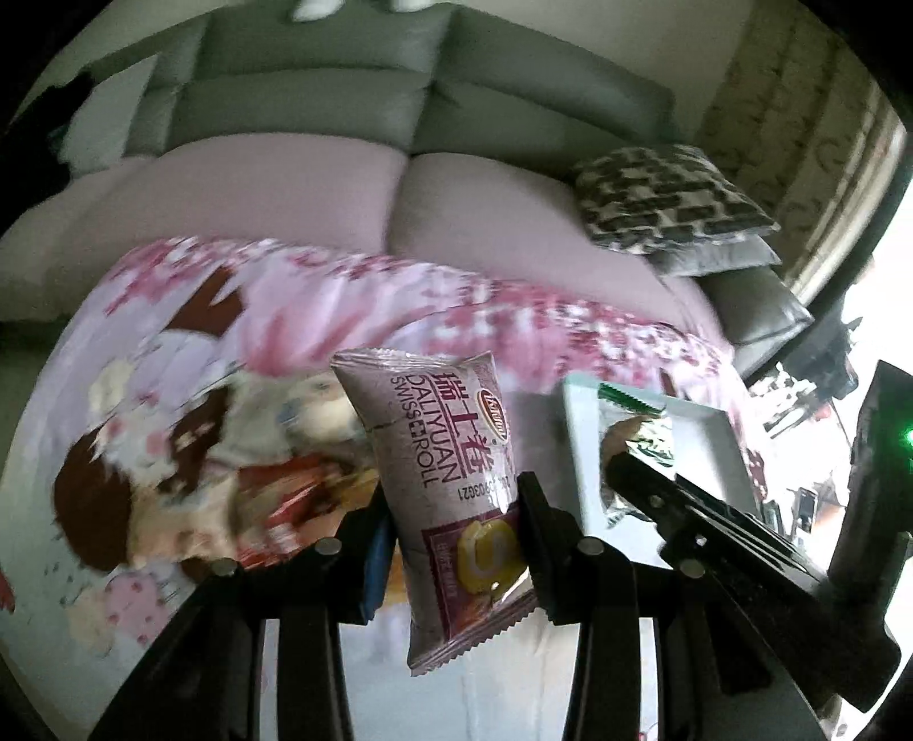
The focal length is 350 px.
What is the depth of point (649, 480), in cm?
13.5
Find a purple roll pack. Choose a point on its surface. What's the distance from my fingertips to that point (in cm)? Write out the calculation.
Where the fingertips would meet: pixel (454, 482), depth: about 13.1 cm
Purple roll pack: pixel (443, 473), depth: about 9.6 cm
Ahead = object depth - fingertip depth = 9.6 - 13.1 = -3.5 cm
Right of the fingertips: about -0.3 cm
Down from the fingertips: about -1.2 cm
Straight-line distance = sqrt(ahead^2 + right^2 + down^2) = sqrt((-3.5)^2 + (-0.3)^2 + (-1.2)^2) = 3.7 cm
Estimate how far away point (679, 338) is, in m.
0.522
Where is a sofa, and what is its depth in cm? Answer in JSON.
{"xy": [320, 188], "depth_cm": 51.8}
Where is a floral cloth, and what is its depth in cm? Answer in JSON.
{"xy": [457, 308], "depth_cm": 39.7}
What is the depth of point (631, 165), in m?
0.573
